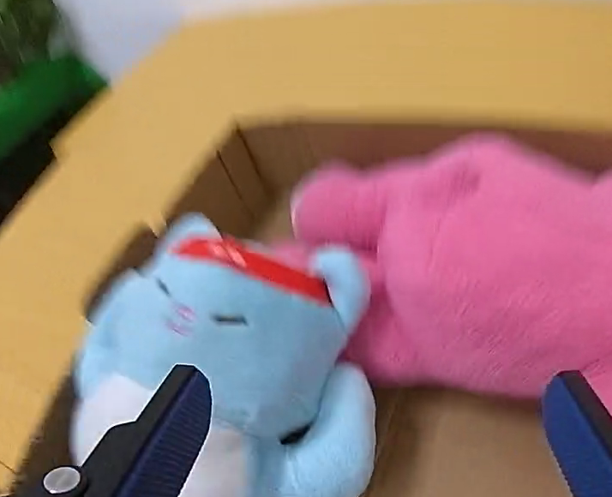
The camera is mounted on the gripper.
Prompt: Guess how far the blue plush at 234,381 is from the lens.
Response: 23.5 cm.

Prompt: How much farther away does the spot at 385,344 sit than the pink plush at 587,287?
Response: 5.7 cm.

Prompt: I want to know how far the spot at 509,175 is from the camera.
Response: 25.1 cm.

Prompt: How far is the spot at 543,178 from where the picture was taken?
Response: 24.9 cm.

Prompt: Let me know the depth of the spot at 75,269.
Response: 48.9 cm.

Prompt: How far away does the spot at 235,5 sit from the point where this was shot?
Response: 89.0 cm.

